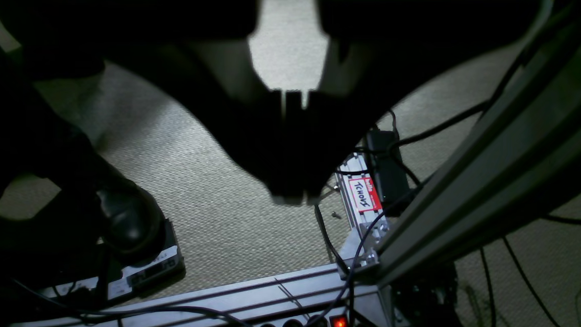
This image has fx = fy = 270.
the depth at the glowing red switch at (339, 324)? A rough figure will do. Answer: About 19 in
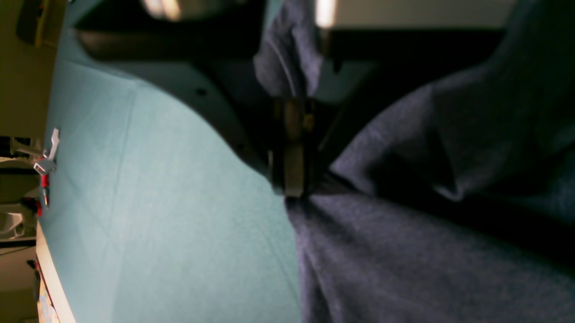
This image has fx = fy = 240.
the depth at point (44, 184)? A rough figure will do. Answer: About 24 in
